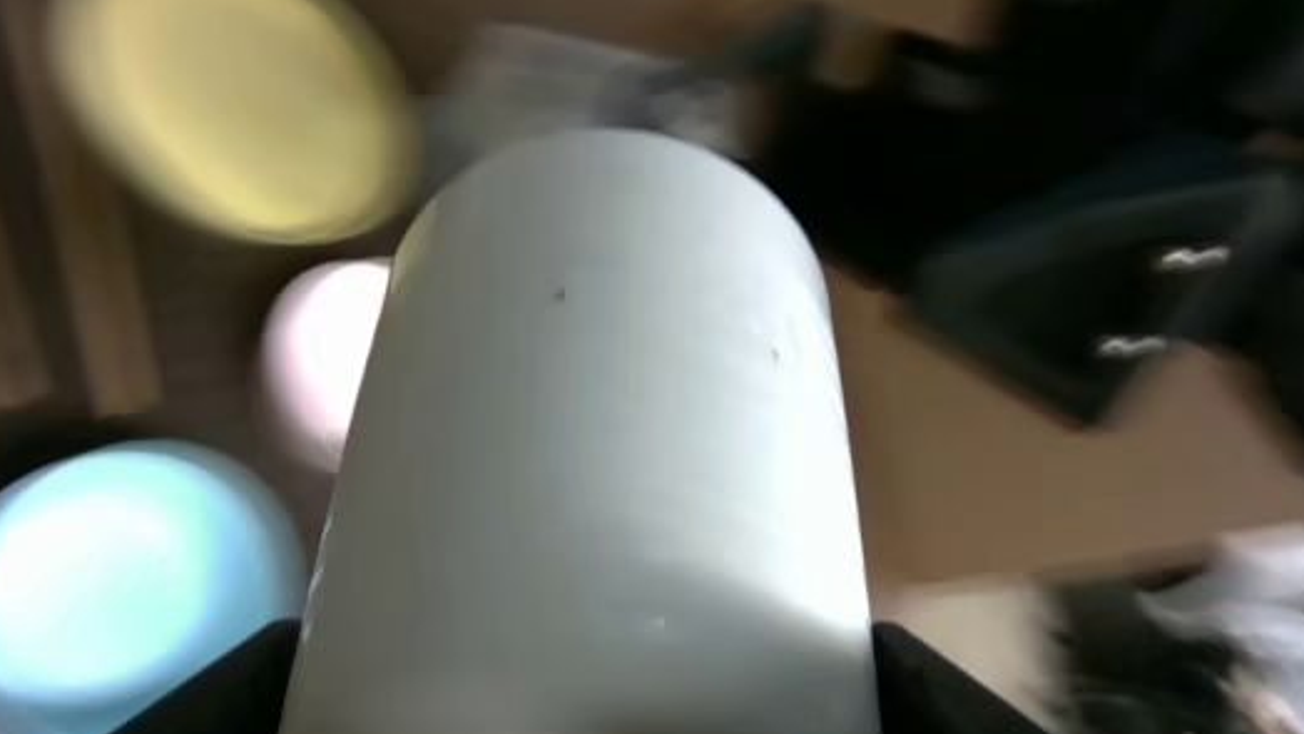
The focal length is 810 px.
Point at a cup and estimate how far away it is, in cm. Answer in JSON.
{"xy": [591, 434], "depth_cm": 7.7}
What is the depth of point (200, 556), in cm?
36.5
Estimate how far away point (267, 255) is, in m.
0.447
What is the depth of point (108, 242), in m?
0.387
